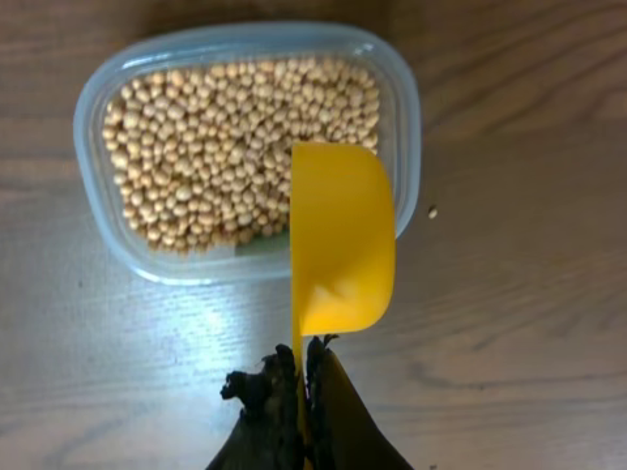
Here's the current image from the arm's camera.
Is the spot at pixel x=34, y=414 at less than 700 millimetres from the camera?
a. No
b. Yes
b.
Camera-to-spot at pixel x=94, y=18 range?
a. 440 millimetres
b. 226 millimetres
b.
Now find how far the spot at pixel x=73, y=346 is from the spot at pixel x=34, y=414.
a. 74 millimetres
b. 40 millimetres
a.
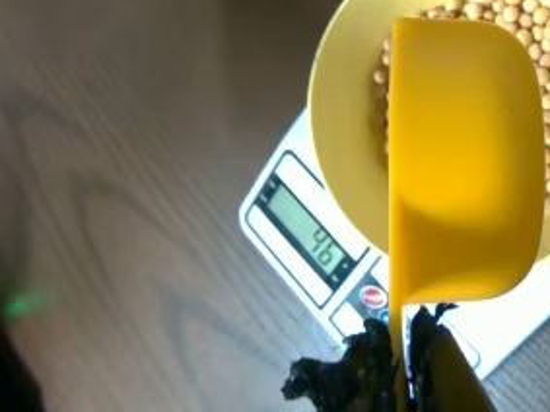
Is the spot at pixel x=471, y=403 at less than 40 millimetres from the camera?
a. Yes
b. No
b.
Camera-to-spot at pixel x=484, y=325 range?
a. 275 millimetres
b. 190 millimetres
a.
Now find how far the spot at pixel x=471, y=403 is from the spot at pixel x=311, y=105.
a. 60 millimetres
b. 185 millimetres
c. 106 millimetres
b.
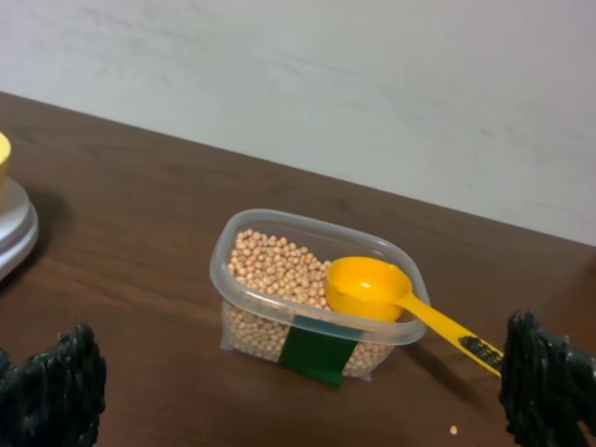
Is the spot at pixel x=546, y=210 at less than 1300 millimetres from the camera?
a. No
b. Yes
b.
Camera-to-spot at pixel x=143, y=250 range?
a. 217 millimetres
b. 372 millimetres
b.
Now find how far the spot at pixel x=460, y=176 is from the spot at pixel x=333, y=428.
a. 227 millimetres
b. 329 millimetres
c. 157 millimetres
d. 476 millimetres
d.
